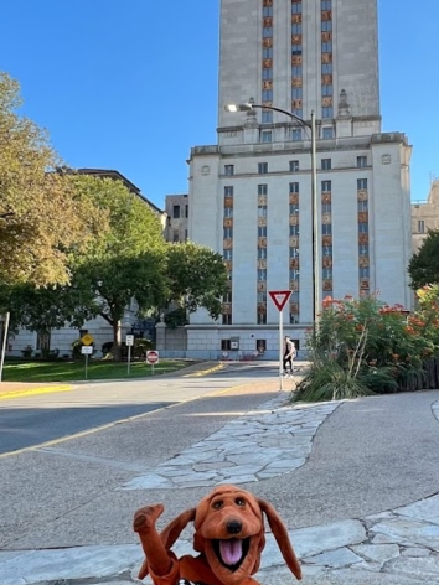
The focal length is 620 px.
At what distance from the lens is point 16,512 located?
4235mm

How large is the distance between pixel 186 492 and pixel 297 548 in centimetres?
142

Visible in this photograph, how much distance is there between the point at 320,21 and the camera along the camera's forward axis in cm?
6713

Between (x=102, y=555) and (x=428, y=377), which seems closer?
(x=102, y=555)

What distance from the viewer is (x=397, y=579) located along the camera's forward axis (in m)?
2.31

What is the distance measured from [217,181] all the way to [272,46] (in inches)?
681

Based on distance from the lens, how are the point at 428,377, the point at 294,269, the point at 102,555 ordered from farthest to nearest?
the point at 294,269
the point at 428,377
the point at 102,555

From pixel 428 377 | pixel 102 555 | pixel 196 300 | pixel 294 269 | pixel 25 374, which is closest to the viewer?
pixel 102 555

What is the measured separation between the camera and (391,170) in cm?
5905

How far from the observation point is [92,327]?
204ft

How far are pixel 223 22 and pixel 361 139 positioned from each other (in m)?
21.8

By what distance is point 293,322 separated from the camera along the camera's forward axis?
59.9 m

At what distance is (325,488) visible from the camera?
4.48m

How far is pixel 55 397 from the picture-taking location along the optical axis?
16.1 metres

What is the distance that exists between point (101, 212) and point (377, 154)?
148ft

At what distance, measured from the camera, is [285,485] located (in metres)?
4.67

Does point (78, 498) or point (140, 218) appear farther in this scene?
point (140, 218)

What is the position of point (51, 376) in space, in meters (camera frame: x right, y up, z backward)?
(-8.84, -4.43, -33.51)

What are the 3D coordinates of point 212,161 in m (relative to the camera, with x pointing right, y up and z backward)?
(-0.56, 13.74, -64.79)

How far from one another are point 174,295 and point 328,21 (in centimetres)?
4146

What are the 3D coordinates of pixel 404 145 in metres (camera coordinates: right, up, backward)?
(18.44, 14.56, -60.00)

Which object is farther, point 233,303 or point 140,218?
point 233,303

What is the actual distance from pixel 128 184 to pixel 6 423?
209 ft
